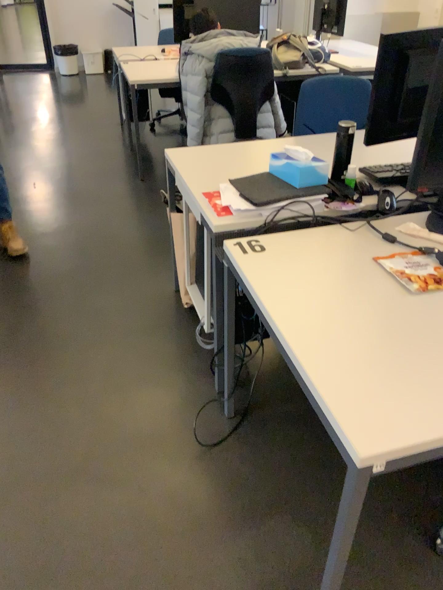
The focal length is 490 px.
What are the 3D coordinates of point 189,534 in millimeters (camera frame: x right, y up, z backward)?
(-92, -726, -1454)

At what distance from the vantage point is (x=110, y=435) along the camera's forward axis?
177cm

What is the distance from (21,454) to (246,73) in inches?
103

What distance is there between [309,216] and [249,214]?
7.6 inches

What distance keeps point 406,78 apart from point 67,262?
1.99 m

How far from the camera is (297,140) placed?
2170 millimetres

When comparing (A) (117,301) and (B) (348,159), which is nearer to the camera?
(B) (348,159)

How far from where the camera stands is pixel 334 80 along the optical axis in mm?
2414

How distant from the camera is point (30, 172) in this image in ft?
13.1

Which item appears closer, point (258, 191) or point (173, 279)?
point (258, 191)

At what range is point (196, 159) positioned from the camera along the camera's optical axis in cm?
206

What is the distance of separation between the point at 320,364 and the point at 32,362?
1.49 metres

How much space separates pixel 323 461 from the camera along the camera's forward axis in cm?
169

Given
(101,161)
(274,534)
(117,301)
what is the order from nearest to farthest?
(274,534) → (117,301) → (101,161)

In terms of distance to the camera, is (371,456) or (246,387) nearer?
(371,456)

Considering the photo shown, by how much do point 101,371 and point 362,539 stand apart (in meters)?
1.17

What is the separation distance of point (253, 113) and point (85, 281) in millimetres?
1616

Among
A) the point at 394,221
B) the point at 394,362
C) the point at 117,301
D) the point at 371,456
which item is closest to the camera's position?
the point at 371,456

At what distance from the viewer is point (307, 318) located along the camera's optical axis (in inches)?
44.3

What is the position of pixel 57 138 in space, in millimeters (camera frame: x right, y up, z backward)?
(-1577, 1457, -4781)

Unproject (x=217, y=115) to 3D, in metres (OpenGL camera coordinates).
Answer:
(-0.03, 1.22, -3.46)

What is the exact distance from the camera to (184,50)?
3277 millimetres

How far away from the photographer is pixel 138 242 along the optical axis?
9.88 feet
